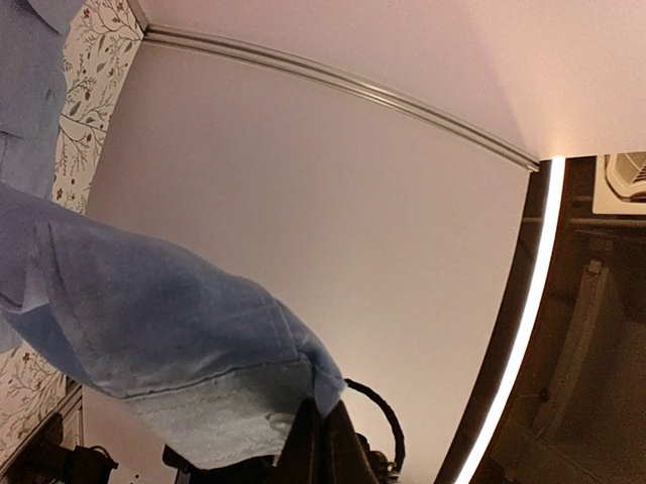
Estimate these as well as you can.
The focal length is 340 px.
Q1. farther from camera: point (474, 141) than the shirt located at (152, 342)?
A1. Yes.

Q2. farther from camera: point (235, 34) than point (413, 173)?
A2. No.

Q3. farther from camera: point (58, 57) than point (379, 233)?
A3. No.

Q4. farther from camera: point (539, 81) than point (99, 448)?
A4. No.

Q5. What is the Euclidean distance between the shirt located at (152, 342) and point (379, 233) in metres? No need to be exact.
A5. About 0.62 m, straight-line.

